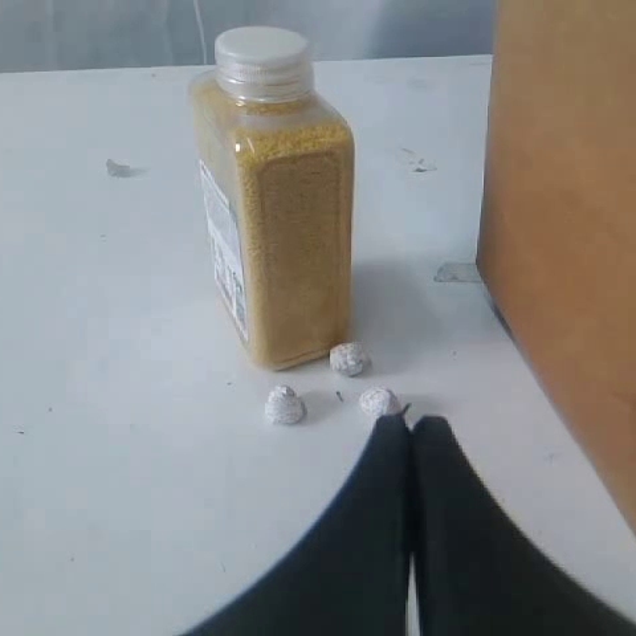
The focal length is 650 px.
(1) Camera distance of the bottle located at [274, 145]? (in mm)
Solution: 265 mm
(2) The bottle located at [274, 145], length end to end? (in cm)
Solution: 15.9 cm
